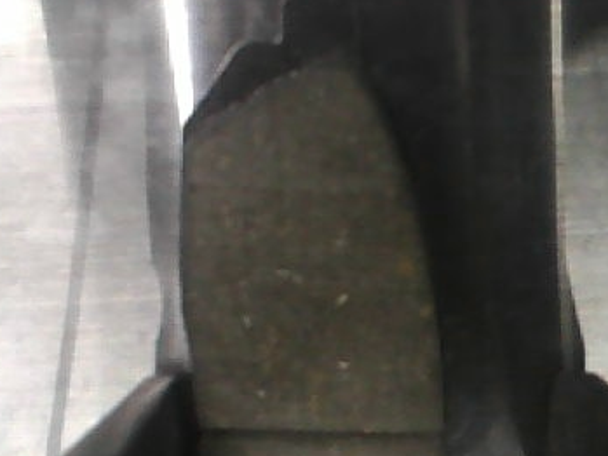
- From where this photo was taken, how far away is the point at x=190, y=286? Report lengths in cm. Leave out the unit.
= 11.3
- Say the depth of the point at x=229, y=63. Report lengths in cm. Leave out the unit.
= 11.4
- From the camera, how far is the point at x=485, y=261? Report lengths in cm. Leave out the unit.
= 11.9
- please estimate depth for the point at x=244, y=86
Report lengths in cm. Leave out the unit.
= 11.1
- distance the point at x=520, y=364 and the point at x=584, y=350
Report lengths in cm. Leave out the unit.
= 0.9
